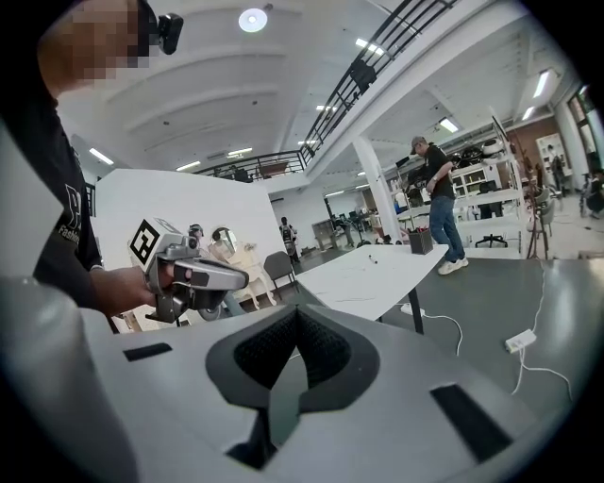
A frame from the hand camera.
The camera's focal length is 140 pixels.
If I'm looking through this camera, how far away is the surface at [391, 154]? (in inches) 155.8 in or so.
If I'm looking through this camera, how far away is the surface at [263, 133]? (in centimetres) 586.1 cm or so.
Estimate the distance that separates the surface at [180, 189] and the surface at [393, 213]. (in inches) Estimated: 155.1 in.
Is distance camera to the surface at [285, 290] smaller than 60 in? No
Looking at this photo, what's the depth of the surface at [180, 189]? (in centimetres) 210.8 cm, roughly.
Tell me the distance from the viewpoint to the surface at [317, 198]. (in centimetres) Estimated at 528.0 cm.
